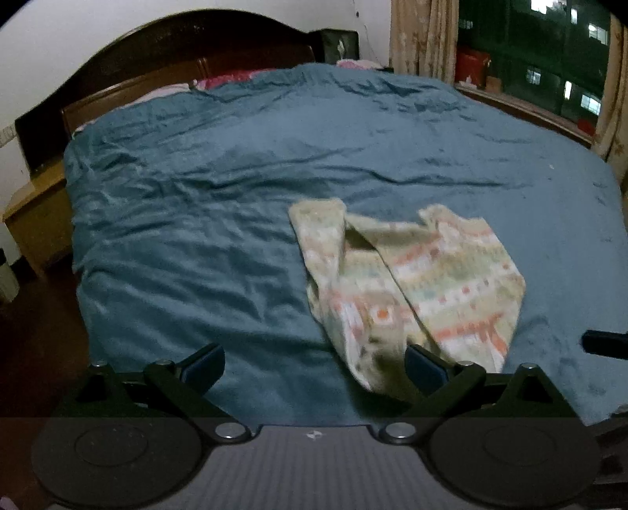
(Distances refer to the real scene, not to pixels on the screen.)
Prompt: What distance is there between the spot at pixel x=115, y=259 and the spot at pixel x=546, y=267?
Response: Around 69.7 centimeters

Prompt: How far from the camera would you say the spot at pixel x=324, y=171 is?
Response: Around 53.6 centimeters

Prompt: what is distance of the spot at pixel x=518, y=463 to the camera
Response: Around 4.0 centimeters

Prompt: What's the z-distance of the spot at pixel x=546, y=267 from the camera?
Response: Around 33.6 centimeters

